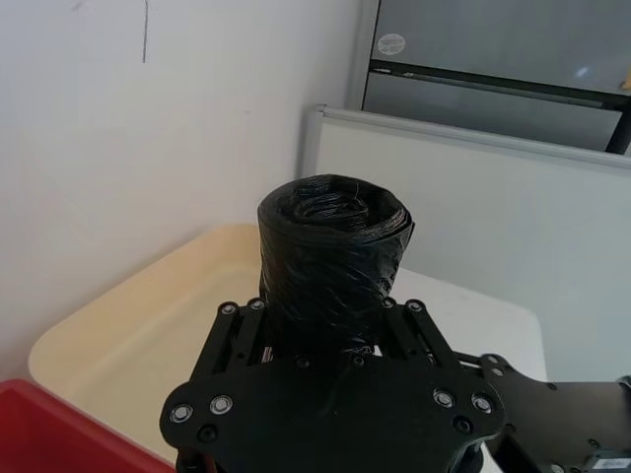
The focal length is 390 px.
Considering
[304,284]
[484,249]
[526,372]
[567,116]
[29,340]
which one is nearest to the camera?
[304,284]

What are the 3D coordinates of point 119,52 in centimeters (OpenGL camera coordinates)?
(-19.4, 18.6, -38.0)

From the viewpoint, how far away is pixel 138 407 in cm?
38.7

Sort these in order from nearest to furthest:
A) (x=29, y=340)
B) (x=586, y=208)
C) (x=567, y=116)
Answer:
(x=29, y=340) < (x=586, y=208) < (x=567, y=116)

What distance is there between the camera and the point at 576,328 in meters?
0.816

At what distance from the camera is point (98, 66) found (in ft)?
1.194

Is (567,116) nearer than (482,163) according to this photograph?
No

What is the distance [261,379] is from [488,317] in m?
0.579

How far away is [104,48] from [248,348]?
0.367m

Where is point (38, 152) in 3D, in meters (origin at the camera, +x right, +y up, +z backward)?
(-0.244, 0.078, -0.338)

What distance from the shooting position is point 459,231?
818 mm

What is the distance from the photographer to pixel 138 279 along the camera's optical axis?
452 mm

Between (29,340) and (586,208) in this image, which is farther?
(586,208)

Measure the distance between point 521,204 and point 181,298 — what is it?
645 millimetres

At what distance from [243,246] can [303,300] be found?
1.645 feet

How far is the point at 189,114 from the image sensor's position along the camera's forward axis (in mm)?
498

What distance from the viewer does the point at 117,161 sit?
41.7cm

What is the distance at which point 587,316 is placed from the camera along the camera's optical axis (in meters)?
0.799

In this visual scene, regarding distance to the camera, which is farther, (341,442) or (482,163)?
(482,163)

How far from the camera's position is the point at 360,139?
81.2 cm

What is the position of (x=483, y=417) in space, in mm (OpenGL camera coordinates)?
(43, -45, -98)

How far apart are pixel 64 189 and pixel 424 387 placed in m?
0.390

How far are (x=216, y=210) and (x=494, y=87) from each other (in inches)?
30.60
